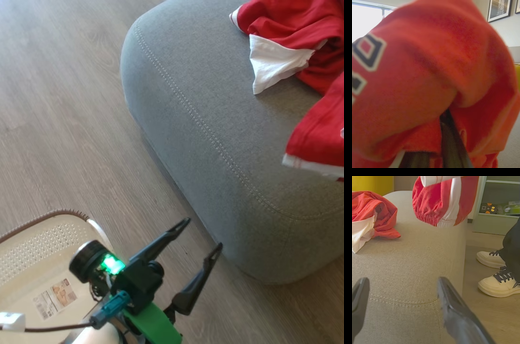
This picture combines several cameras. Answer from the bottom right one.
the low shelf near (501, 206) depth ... 1592 mm
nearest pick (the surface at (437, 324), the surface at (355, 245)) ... The surface at (437, 324)
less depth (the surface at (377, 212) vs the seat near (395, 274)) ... The seat near (395, 274)
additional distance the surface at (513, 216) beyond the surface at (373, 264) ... 1187 mm
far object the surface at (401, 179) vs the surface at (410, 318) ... The surface at (401, 179)
